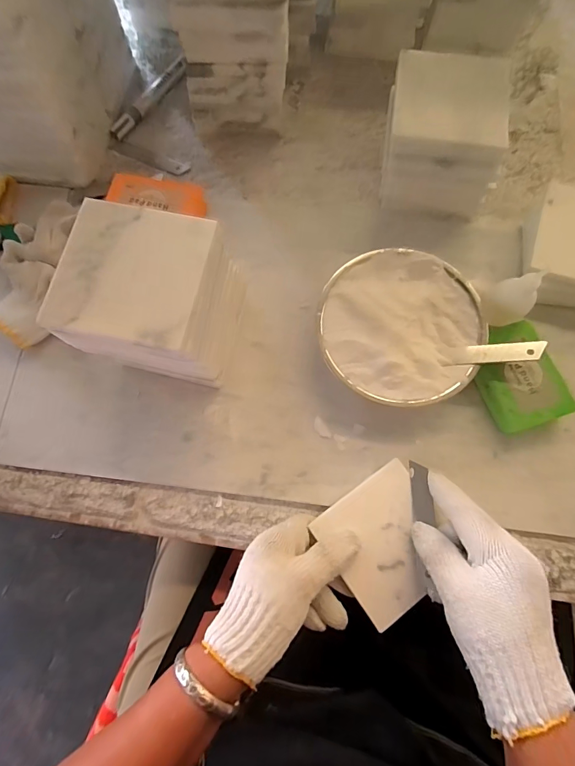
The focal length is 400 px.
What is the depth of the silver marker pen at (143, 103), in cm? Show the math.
Edges: (185, 58), (111, 137)
Actual size parallel to the image plane: about 13.0 cm
Size in pixels = sqrt((185 - 111)^2 + (137 - 58)^2) = 108 px
Depth = focal length * actual size / size in pixels = 400 * 13.0 / 108 = 48.1 cm
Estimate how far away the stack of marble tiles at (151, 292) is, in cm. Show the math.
Edges: (57, 262), (239, 316)
Actual size parallel to the image plane: about 16.1 cm
Size in pixels = sqrt((239 - 57)^2 + (316 - 262)^2) = 190 px
Depth = focal length * actual size / size in pixels = 400 * 16.1 / 190 = 33.9 cm
